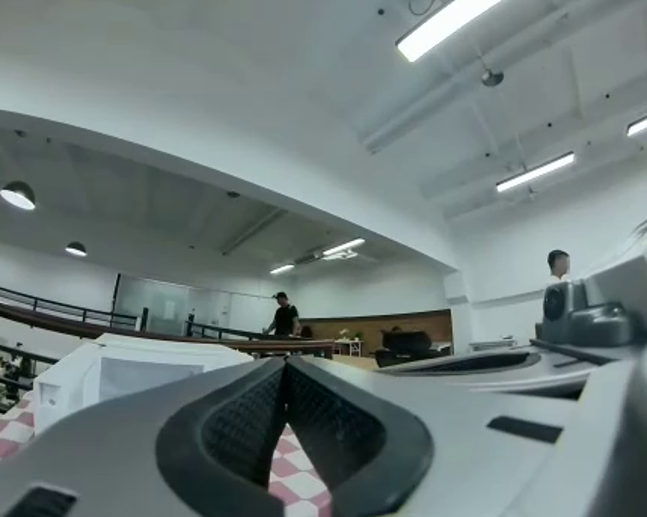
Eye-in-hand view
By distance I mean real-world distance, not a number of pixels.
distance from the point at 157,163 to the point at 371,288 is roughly 5.40 m
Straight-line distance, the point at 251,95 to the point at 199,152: 1.00 m.
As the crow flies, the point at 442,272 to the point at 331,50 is 4.08 m.
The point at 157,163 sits 1.27 m from the camera.
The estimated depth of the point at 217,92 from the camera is 1.61 m.
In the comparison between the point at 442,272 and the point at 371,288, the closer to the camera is the point at 442,272.
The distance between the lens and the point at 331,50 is 1.88 m.
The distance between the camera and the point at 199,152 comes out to 1.38 m.
